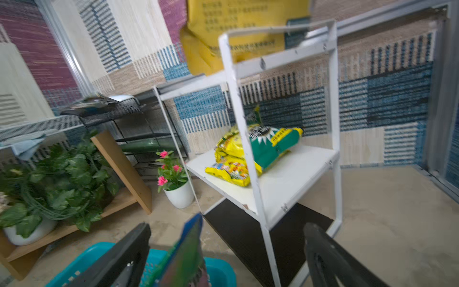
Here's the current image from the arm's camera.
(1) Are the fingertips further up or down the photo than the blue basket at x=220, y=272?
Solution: up
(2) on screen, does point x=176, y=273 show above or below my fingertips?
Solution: below
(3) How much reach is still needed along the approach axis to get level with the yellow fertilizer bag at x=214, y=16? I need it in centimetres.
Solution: about 13.5 centimetres
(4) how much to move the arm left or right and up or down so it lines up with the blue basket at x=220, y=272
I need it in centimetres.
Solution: left by 1.0 centimetres / down by 17.7 centimetres
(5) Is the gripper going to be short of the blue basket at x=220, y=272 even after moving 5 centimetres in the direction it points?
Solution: yes
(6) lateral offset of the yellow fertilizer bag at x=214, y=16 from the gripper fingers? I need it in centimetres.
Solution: left by 1.4 centimetres
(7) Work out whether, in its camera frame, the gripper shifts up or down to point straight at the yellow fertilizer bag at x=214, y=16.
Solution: up
